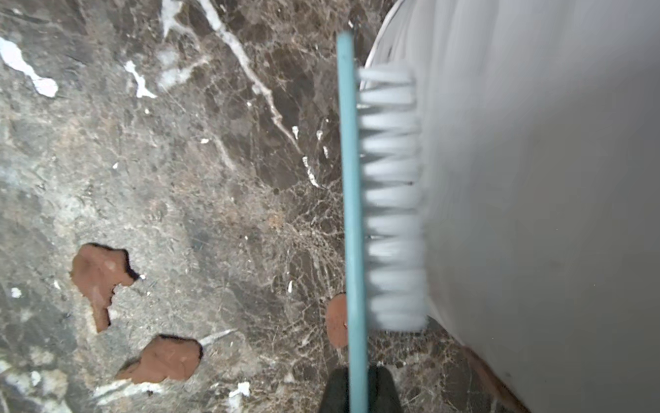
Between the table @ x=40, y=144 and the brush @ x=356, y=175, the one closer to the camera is the brush.
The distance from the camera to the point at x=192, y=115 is 0.172 metres.
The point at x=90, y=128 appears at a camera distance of 0.166 metres.
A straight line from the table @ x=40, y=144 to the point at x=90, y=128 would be 0.022 metres long.
